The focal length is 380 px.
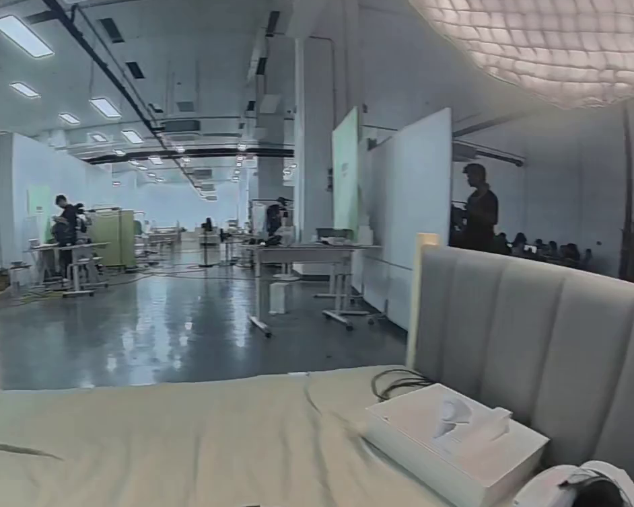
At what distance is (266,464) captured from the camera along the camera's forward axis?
0.574 m

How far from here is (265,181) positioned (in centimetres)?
727.3

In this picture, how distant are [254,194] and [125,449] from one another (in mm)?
6875

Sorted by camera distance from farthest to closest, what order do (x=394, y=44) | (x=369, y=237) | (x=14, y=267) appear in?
(x=394, y=44)
(x=14, y=267)
(x=369, y=237)

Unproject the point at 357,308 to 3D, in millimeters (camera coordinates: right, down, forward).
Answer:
(447, 592, 4160)

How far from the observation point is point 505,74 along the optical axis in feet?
3.257

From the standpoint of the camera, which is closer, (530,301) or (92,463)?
(92,463)

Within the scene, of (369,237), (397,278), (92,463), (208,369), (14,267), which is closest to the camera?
(92,463)

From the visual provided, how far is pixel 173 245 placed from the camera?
21.644 feet

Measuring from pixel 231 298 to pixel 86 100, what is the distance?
5346 millimetres

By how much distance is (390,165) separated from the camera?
3761 mm

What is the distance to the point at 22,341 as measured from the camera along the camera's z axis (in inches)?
107.46

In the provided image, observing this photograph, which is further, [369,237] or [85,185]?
[85,185]

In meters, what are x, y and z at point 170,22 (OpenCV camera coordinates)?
(-2.329, -4.282, 5.874)

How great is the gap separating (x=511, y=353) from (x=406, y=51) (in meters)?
7.314

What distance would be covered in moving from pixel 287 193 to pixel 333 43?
292.2 centimetres

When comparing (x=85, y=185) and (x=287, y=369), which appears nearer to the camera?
(x=287, y=369)

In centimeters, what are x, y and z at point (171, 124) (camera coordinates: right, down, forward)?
(-280.9, -277.1, 732.1)

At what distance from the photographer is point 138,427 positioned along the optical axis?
655 millimetres

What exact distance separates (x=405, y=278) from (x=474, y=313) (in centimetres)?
257.7

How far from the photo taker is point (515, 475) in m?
0.498

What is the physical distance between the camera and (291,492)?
0.499 metres

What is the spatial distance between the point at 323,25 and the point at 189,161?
3.471 metres
